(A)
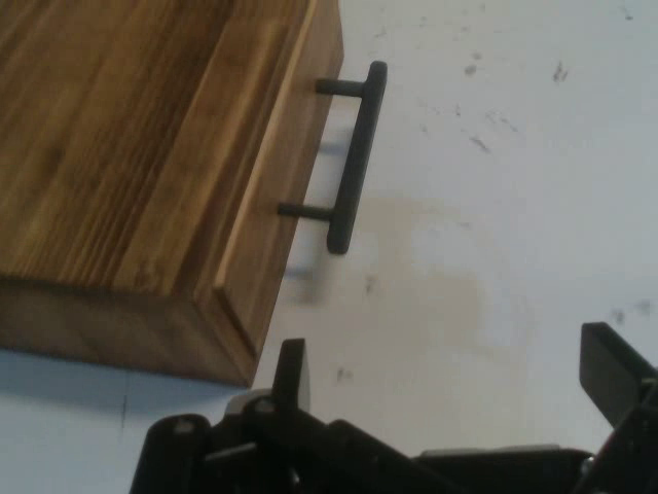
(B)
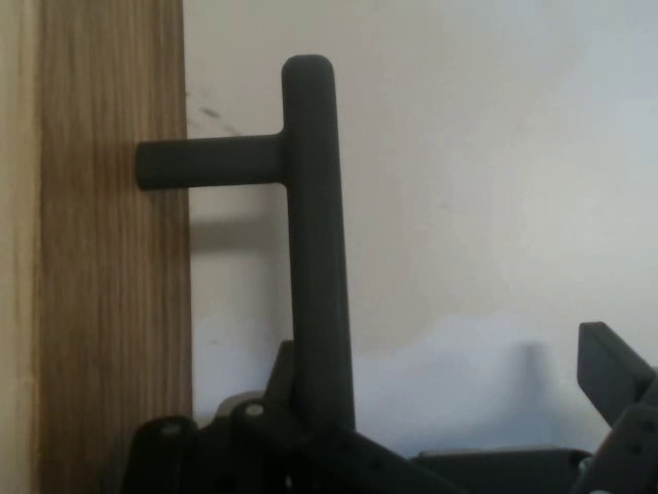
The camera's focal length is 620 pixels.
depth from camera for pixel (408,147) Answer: 0.237 m.
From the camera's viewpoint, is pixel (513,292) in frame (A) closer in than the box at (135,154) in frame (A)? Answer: No.
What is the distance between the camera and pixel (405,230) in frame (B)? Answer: 0.232 m.
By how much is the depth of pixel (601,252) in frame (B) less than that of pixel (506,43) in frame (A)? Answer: 0.383 m.
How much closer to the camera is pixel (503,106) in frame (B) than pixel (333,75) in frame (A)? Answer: 0.346 m.
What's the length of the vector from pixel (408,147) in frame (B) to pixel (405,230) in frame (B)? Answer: 0.032 m.
